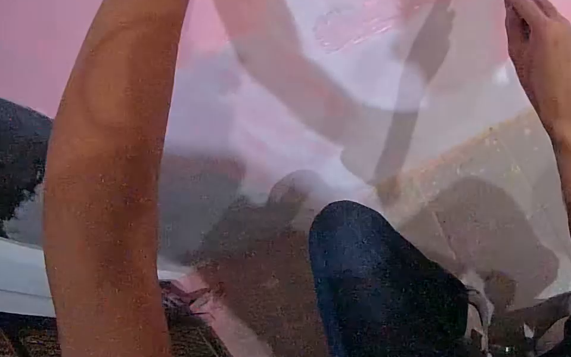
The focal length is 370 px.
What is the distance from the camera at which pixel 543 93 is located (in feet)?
0.984

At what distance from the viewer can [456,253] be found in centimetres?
98.9

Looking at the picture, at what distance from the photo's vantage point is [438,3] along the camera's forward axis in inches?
18.18

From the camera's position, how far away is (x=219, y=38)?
0.430 meters

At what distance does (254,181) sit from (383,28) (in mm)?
468

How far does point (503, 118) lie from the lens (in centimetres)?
95.6

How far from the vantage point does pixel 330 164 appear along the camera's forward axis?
0.875 m

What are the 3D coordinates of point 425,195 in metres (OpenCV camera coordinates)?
(0.424, 0.057, 1.058)

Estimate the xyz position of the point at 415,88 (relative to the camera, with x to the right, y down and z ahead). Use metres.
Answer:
(0.257, -0.180, 0.681)

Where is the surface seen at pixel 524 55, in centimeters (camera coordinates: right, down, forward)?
(24.8, -12.9, 30.9)

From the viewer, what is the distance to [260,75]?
52.4 cm

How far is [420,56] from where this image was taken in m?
0.591

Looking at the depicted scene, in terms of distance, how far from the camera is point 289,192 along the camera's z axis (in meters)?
0.940
